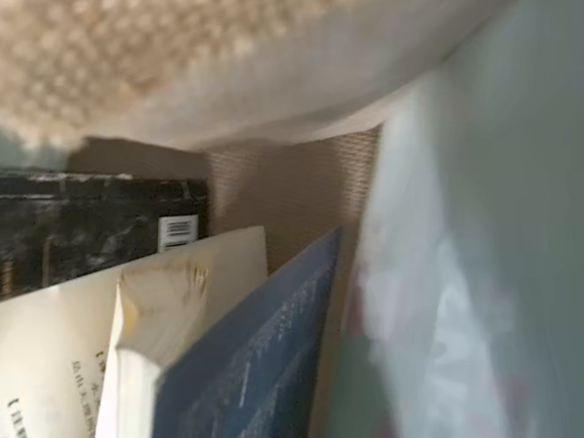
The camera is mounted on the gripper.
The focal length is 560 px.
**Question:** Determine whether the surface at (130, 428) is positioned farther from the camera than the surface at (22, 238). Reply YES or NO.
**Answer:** NO

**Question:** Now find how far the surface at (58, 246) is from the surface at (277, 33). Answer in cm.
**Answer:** 12.8 cm

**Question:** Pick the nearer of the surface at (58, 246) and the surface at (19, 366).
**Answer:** The surface at (19, 366)

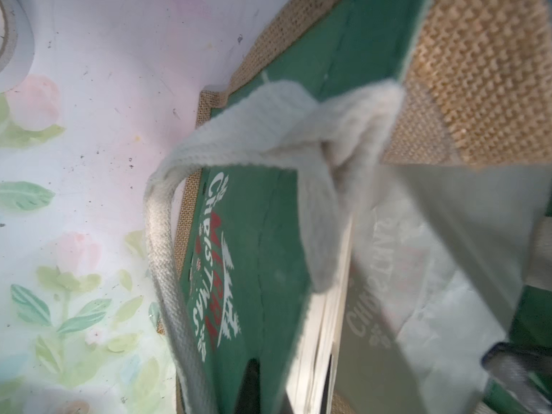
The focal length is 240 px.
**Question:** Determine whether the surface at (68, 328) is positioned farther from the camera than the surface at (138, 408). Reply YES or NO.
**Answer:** NO

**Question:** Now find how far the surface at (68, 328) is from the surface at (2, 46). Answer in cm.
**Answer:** 24.0 cm

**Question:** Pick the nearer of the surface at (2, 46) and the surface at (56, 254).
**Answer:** The surface at (2, 46)

